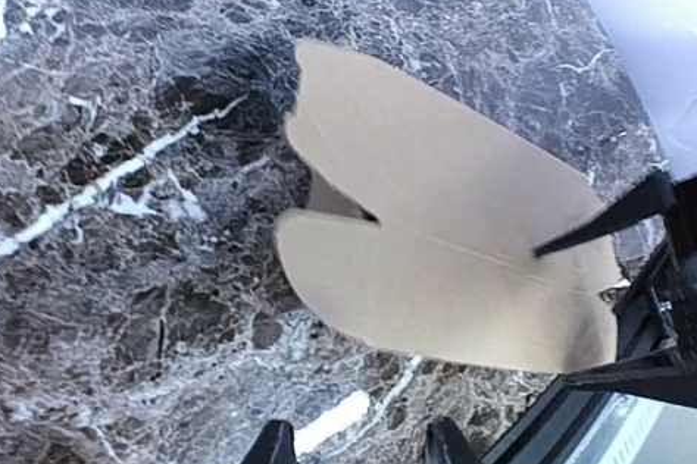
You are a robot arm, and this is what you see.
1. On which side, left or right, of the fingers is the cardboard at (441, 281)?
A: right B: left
A
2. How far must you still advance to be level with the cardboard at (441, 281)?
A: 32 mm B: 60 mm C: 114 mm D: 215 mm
C
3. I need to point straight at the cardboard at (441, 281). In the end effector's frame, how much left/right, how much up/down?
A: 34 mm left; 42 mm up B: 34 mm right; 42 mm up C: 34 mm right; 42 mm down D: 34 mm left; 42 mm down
C
